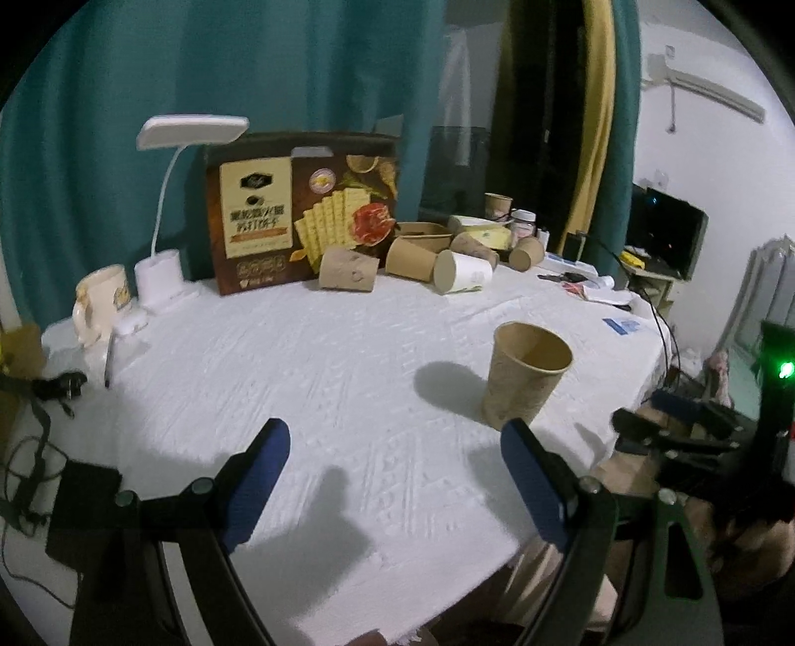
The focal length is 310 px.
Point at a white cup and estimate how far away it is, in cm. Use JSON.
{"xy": [456, 272], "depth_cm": 47.6}
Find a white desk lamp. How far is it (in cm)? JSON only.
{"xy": [158, 274], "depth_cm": 38.6}
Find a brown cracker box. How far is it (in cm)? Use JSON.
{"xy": [277, 207], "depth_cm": 43.1}
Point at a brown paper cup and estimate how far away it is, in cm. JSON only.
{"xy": [515, 395], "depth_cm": 24.1}
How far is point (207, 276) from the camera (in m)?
0.540
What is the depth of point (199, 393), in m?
0.270
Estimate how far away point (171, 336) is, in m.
0.343
